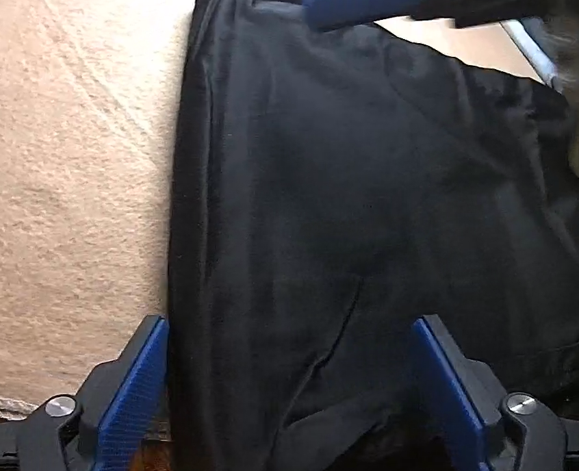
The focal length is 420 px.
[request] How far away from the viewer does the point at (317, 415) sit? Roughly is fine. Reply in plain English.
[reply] Close to 12 cm.
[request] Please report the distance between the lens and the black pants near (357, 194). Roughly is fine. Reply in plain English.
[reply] About 16 cm from the camera.
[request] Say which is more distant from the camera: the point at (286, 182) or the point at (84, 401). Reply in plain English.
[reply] The point at (286, 182), by depth.
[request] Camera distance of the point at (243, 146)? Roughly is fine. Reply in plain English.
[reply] I'd say 16 cm.
